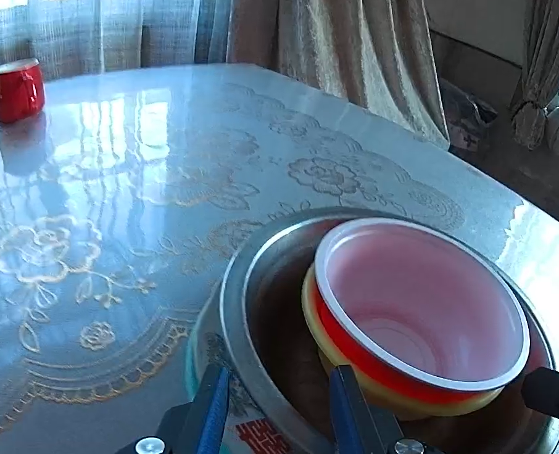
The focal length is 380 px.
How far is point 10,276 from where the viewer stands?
0.23m

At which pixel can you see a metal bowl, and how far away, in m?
(260,288), 0.164 m

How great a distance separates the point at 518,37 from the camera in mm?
1699

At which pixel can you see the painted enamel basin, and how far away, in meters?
(279, 452), 0.129 meters

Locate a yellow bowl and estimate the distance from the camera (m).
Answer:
(426,408), 0.127 m

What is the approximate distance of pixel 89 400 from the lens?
0.541ft

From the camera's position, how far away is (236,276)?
0.16 m

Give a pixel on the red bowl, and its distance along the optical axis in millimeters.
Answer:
(422,304), 203 millimeters

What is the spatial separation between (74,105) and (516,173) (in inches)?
87.37

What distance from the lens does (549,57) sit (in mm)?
1543

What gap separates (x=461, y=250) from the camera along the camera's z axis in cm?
20.0

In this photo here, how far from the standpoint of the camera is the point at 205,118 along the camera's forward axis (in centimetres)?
54.3

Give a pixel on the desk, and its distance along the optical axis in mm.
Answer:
(32, 226), 277 mm

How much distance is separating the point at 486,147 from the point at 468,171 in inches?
70.42

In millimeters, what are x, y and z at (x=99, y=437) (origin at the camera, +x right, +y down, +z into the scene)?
(-90, 101, 150)

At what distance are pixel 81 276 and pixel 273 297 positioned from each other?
0.505 feet

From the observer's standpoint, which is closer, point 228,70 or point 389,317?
point 389,317

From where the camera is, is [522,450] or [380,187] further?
[380,187]

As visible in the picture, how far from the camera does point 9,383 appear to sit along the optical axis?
0.16 metres

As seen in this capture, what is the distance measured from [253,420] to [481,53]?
252.8 cm

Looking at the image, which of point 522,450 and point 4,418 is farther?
point 4,418

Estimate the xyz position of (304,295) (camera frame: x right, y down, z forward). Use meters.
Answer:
(0.011, 0.030, 0.165)
